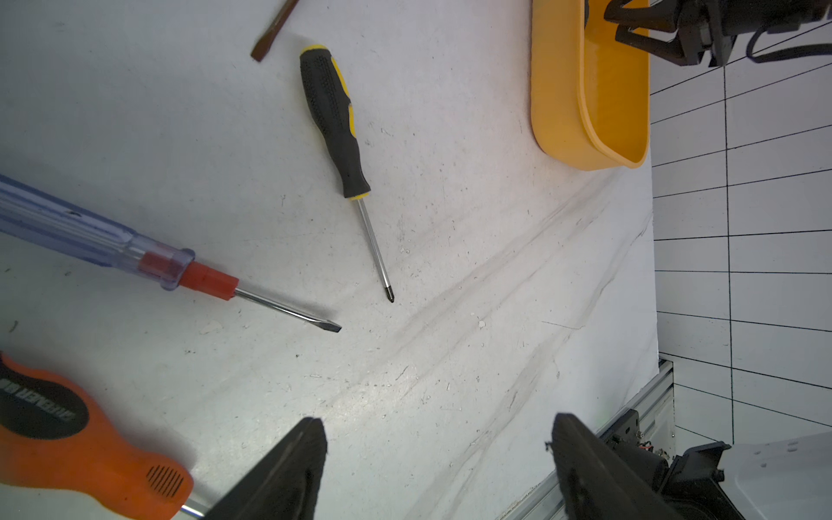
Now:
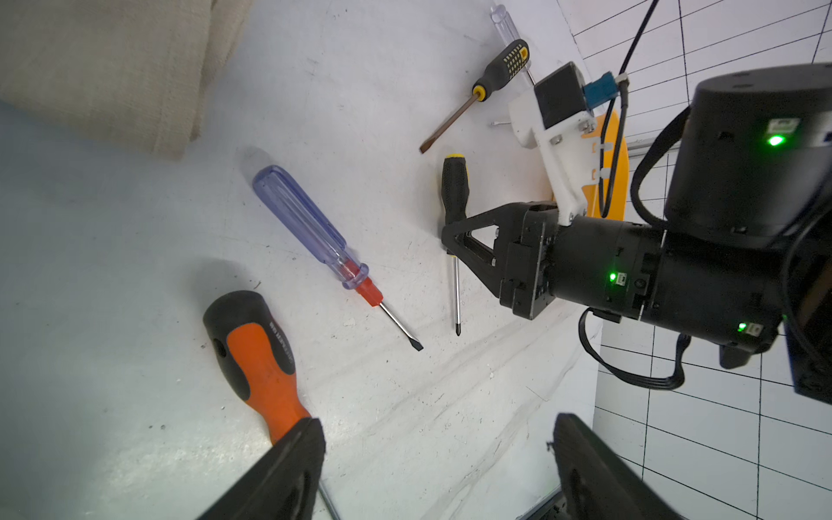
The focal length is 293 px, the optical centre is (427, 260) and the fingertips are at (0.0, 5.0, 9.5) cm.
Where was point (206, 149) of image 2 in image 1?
out of view
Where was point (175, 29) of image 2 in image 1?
out of view
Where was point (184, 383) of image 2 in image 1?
out of view
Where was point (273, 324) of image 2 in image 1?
[9, 380]
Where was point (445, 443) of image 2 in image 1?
[427, 418]
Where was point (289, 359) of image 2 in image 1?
[62, 416]
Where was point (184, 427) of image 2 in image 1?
out of view
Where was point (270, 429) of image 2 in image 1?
[95, 497]
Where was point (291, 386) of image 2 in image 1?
[92, 443]
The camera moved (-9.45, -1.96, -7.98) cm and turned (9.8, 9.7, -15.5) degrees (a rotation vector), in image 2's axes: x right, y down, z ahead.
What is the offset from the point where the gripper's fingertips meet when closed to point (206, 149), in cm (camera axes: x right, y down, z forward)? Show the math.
Same point in image 1: out of view, so can't triangulate
Depth by eye ≈ 14.7 cm
Right of the camera ≈ -11.2 cm
Down from the camera ≈ -5.2 cm
From the fingertips = (right, down, depth) − fingertips = (-11.2, -5.2, 14.7) − (0.0, 5.0, 9.5) = (-11.2, -10.2, 5.2) cm
Would closing now pinch that exact spot? no
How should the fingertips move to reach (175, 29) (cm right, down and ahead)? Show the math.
Same point in image 1: out of view, so can't triangulate
Depth by eye ≈ 11.9 cm
Right of the camera ≈ -10.3 cm
Down from the camera ≈ -8.8 cm
From the fingertips = (right, down, depth) − fingertips = (-10.3, -8.8, 11.9) − (0.0, 5.0, 9.5) = (-10.3, -13.8, 2.4) cm
Would closing now pinch that exact spot? no
